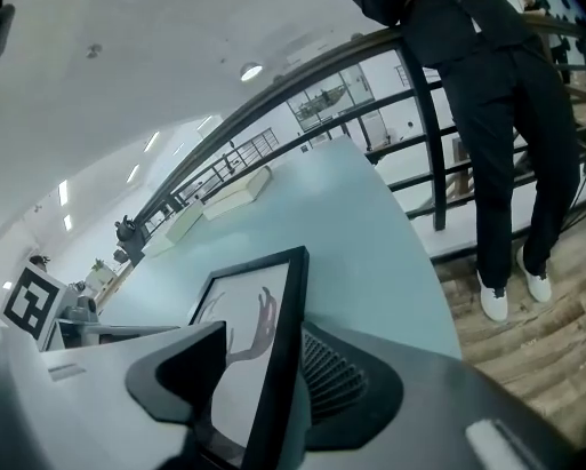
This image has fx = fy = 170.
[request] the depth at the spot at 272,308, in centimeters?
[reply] The camera is 13.8 centimeters from the spot at 272,308.
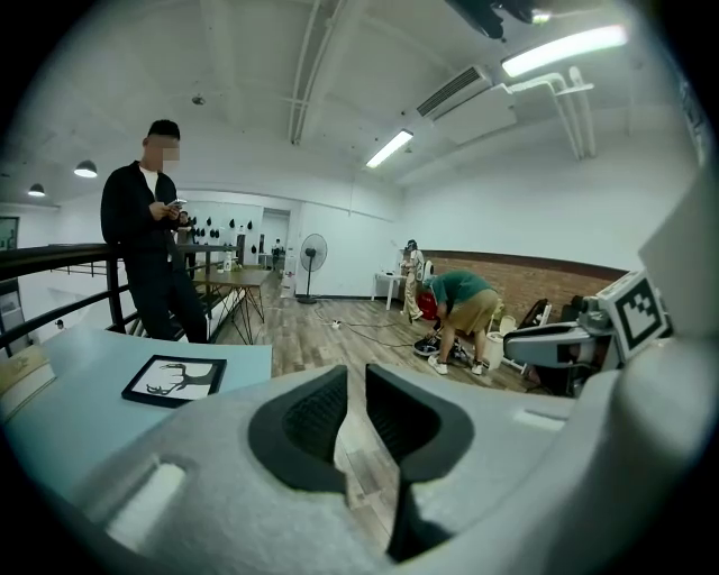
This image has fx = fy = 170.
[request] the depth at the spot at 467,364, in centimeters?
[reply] The camera is 172.6 centimeters from the spot at 467,364.
